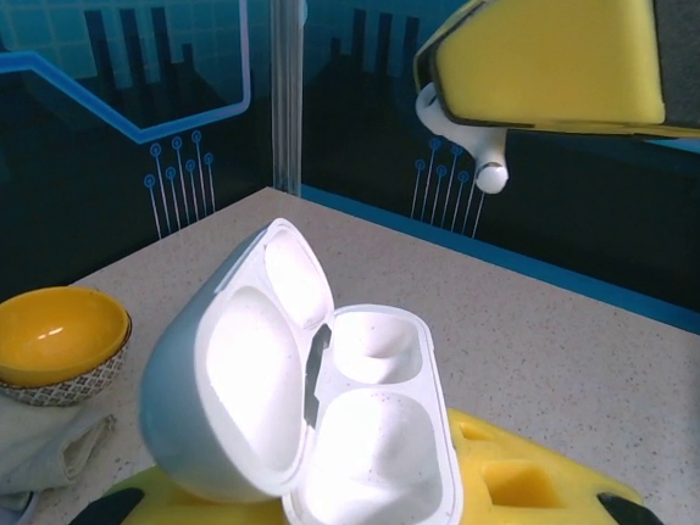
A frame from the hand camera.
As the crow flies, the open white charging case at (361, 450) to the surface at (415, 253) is 0.642 metres.
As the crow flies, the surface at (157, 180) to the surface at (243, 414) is 0.677 metres.
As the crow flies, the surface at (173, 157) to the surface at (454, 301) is 0.436 metres.
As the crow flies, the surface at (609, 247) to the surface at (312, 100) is 0.522 metres.
